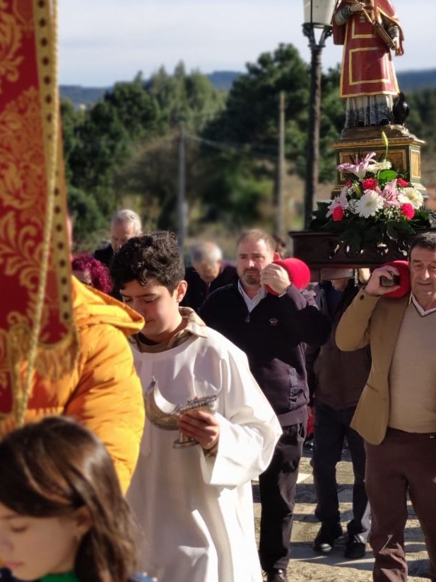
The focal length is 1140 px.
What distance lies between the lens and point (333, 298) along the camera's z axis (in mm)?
7336

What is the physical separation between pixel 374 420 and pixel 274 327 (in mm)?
928

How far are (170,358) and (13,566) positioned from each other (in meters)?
1.90

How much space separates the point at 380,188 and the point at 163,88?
40.7 m

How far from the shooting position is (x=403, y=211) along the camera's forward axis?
22.8 ft

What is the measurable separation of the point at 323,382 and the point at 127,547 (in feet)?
17.0

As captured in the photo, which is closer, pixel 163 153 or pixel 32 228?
pixel 32 228

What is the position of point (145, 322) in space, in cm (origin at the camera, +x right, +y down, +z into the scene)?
(-23, 10, 365)

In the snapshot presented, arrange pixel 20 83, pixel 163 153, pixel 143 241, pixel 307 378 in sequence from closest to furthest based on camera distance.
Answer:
pixel 20 83 → pixel 143 241 → pixel 307 378 → pixel 163 153

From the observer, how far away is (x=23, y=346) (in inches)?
98.2

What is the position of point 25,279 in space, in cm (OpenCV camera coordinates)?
(-41, -2, 246)

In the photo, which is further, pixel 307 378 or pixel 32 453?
pixel 307 378

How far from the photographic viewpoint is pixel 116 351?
2.91 metres

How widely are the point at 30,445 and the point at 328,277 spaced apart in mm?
5376

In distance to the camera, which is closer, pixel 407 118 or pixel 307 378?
pixel 307 378

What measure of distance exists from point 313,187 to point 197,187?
96.9 ft

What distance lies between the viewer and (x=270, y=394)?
20.1ft

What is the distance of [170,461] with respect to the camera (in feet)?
12.1

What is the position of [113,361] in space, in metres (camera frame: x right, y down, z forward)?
(-0.26, 0.18, 2.88)

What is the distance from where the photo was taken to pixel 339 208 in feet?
23.6

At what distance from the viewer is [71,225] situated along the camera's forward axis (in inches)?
110

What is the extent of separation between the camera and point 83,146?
37.7 m

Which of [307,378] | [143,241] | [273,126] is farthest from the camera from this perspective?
[273,126]
